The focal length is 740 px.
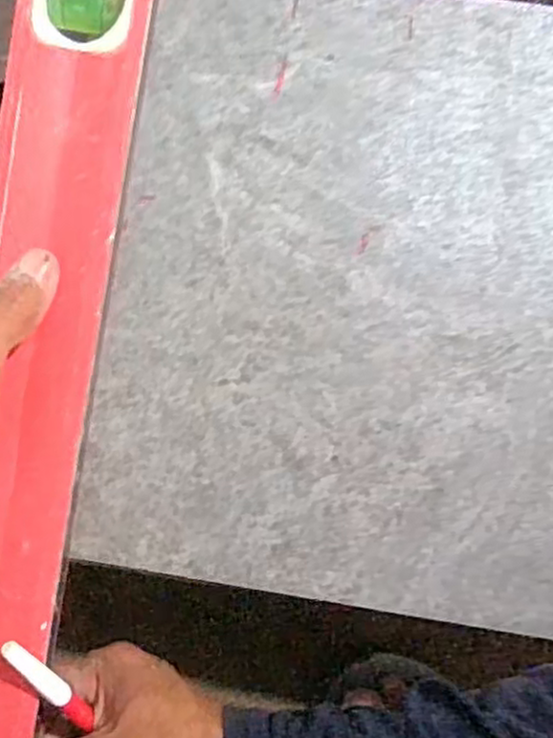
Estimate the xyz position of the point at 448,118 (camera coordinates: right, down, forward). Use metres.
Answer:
(0.075, -0.110, 0.381)

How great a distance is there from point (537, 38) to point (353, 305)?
14.3 cm

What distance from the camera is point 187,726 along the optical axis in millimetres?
301

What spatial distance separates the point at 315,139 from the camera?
0.375 metres

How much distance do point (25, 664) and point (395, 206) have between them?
0.271 m

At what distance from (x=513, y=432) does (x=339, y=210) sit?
0.133 meters

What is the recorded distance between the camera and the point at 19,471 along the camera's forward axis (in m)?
0.323

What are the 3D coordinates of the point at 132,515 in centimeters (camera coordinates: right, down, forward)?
(-7.0, 7.1, 35.0)

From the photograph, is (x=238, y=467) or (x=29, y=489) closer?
(x=29, y=489)

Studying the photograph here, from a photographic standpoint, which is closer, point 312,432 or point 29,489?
point 29,489

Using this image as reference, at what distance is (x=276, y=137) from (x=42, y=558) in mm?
224

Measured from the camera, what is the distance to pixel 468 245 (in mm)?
377

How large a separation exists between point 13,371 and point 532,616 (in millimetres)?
272

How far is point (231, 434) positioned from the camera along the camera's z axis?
0.358m

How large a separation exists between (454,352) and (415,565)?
0.102 m

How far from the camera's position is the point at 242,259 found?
1.202ft

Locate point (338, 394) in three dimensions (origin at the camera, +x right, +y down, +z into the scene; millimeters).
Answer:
(28, 14, 365)

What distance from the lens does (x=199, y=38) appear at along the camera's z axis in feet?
1.234

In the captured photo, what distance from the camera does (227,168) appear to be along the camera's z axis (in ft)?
1.214

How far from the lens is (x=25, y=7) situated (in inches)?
13.33
